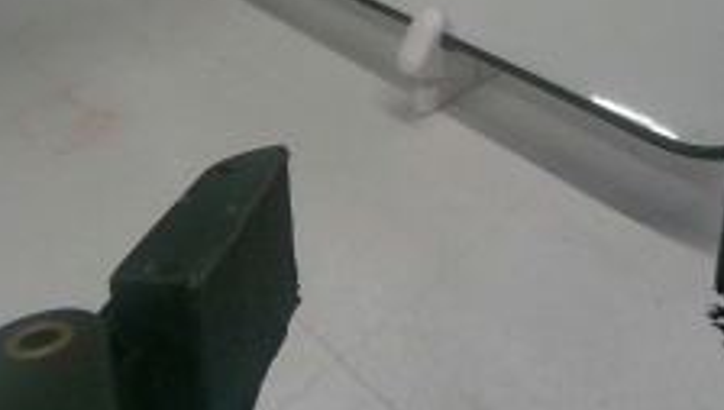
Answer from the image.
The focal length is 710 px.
Weighing the surface at (719,114) against the surface at (266,227) for camera distance, the nearer is the surface at (266,227).
The 3D distance between the surface at (580,8) and the surface at (266,227) comes to 14.0 cm.
The camera sees the surface at (412,288) at a depth of 19.6 cm.
The surface at (450,146) is at a depth of 23.3 cm.
distance from the surface at (557,133) to the surface at (447,24) is roughly 5.1 cm
